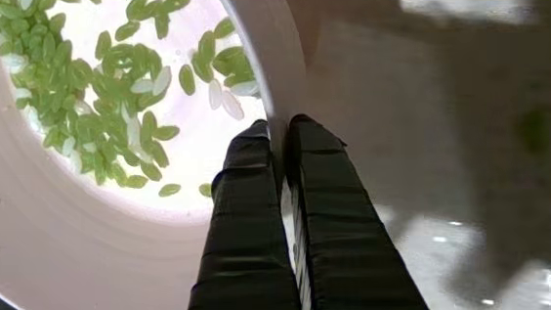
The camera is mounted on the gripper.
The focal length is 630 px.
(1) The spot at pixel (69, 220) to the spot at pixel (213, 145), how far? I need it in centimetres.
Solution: 5.2 cm.
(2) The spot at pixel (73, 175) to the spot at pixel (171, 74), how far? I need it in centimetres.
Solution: 4.9 cm.
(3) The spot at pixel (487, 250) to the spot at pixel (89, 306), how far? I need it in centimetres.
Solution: 11.3 cm.
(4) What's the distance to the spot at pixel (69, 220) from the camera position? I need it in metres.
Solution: 0.194 m.
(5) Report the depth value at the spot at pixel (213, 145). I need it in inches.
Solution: 7.3 in.
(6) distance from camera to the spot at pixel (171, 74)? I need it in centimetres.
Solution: 18.4 cm.
